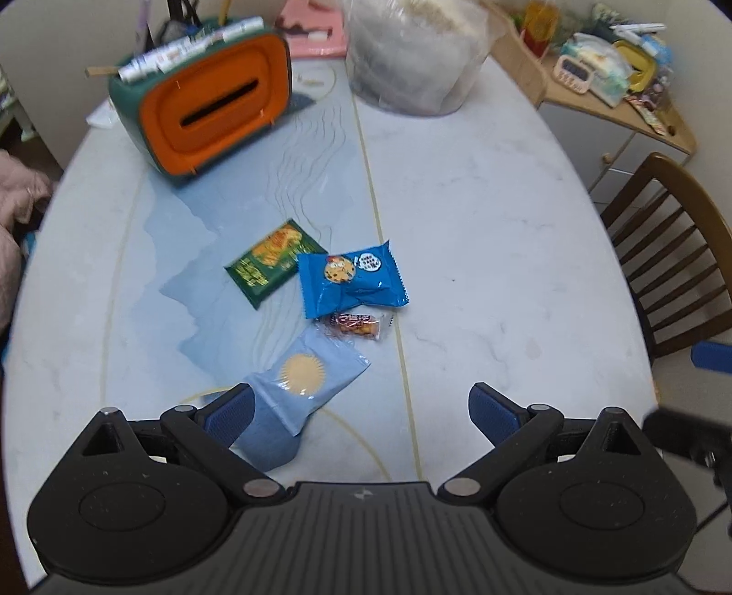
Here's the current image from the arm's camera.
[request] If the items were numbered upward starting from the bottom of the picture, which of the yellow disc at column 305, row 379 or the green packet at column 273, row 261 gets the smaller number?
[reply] the yellow disc
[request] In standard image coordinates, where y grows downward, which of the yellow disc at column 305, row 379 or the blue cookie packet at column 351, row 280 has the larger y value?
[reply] the yellow disc
